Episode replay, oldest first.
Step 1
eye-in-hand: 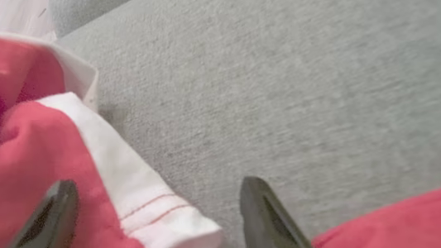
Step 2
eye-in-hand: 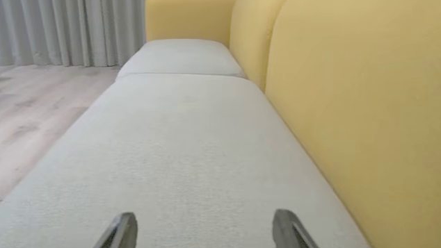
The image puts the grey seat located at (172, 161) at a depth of 582 mm.
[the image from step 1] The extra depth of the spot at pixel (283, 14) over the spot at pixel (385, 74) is 41 mm.
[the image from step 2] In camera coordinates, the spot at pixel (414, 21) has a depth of 508 mm.
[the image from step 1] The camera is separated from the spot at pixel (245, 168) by 136 mm.
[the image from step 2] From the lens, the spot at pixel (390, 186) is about 474 mm away.
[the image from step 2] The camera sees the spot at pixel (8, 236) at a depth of 400 mm.
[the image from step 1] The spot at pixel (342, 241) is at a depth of 103 mm.
